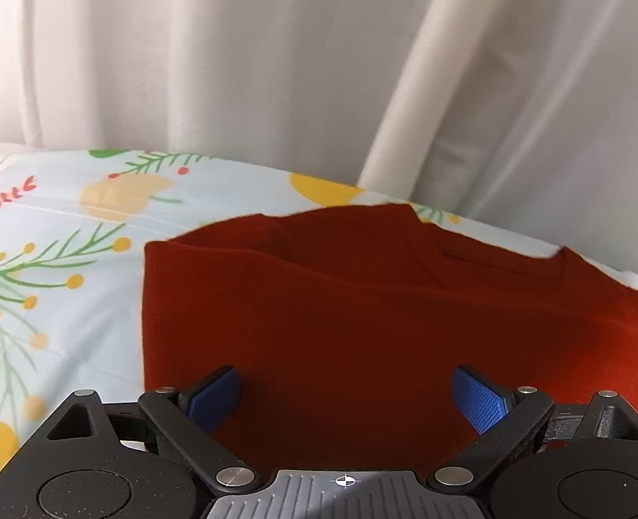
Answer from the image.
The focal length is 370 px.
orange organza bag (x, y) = not visible
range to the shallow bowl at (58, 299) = shallow bowl not found
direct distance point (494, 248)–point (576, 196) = 16.7 cm
